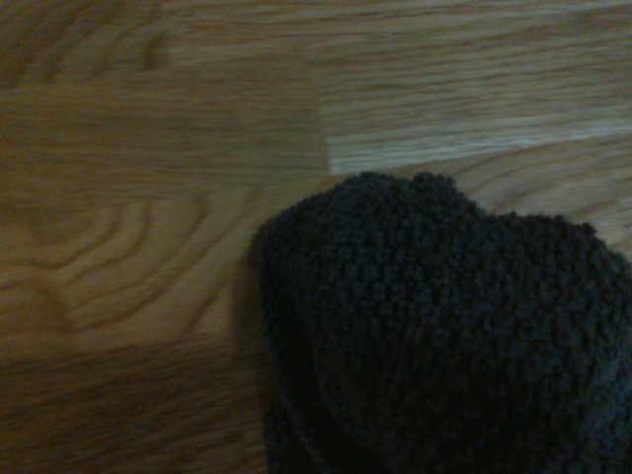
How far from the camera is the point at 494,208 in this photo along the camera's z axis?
224 millimetres

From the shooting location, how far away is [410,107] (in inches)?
9.07

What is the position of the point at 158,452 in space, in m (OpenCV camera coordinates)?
(-0.054, 0.076, 0.206)

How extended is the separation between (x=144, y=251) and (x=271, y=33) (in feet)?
0.319

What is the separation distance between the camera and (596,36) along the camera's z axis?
0.238 m

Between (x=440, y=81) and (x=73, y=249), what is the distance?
0.151m

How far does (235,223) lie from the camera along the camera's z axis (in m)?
0.221

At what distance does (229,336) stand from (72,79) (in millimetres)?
116

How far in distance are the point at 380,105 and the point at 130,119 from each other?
9.5 centimetres

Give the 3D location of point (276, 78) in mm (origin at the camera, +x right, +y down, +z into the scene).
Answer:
(-16, -59, 232)

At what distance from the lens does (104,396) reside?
210 mm

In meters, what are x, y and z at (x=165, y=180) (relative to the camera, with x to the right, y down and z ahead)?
(-0.057, -0.019, 0.224)

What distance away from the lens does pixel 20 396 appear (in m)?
0.209

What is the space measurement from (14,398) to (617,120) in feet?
0.795

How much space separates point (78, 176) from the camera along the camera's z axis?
22.4 centimetres

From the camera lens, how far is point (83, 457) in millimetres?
206

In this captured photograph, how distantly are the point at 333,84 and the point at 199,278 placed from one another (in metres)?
0.090

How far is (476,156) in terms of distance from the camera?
227mm
